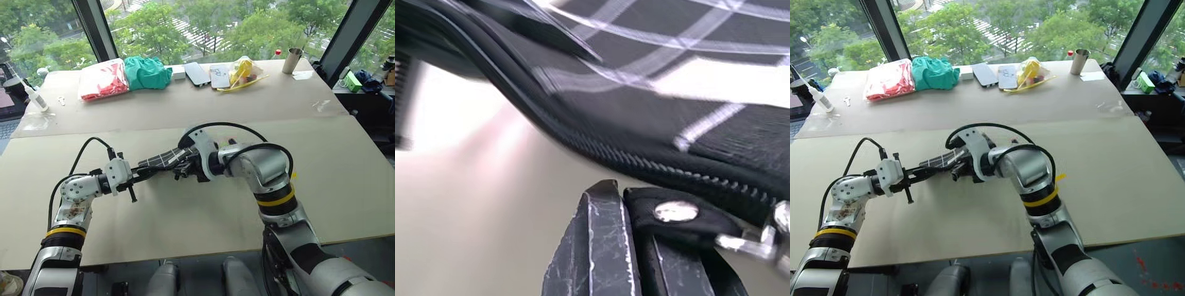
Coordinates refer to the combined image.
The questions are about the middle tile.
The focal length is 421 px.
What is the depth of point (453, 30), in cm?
10.3
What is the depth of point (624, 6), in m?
0.17
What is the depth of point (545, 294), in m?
0.06
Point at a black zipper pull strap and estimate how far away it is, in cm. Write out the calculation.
Position in the image: (677, 212)
Edge pixels: (626, 203), (741, 234)
Apparent size = sqrt((741 - 626)^2 + (234 - 203)^2) = 119 px
Real size ≈ 2.1 cm
Depth = focal length * real size / apparent size = 421 * 2.1 / 119 = 7.4 cm
